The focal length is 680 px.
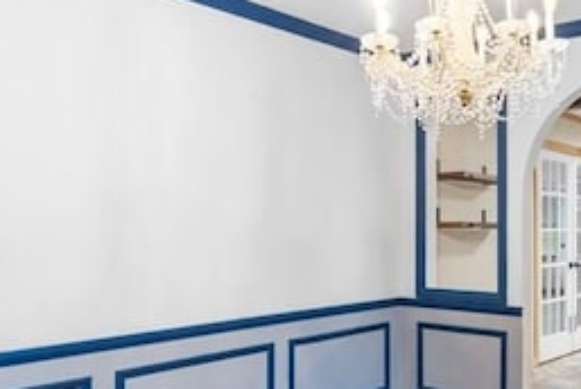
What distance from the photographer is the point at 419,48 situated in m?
2.32

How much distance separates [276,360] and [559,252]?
366 centimetres

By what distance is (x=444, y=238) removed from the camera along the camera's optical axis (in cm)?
458

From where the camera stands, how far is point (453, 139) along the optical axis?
4620mm

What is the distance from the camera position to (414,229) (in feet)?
15.1

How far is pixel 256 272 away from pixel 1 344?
4.22 feet

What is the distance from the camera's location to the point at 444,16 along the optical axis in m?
2.27

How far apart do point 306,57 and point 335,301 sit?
150cm

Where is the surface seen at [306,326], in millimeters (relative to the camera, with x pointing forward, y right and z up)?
(4099, 115, -792)

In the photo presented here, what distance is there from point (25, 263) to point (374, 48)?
1.73m

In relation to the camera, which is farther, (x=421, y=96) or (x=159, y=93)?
(x=159, y=93)

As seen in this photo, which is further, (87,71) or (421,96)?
(87,71)

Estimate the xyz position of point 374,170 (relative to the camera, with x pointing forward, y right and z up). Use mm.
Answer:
(4583, 581, 156)

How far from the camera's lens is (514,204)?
4050 millimetres

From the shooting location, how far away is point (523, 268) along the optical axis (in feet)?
13.2

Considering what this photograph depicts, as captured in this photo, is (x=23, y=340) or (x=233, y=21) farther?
(x=233, y=21)

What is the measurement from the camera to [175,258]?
3579 millimetres

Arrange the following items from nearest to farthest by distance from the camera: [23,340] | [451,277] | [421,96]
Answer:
[421,96], [23,340], [451,277]

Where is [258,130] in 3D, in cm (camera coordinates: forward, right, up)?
(395, -14, 35)

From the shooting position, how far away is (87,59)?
11.0ft

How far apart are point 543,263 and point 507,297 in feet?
7.36

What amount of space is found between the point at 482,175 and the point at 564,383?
7.00ft

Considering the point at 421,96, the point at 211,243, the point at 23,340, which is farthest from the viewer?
the point at 211,243
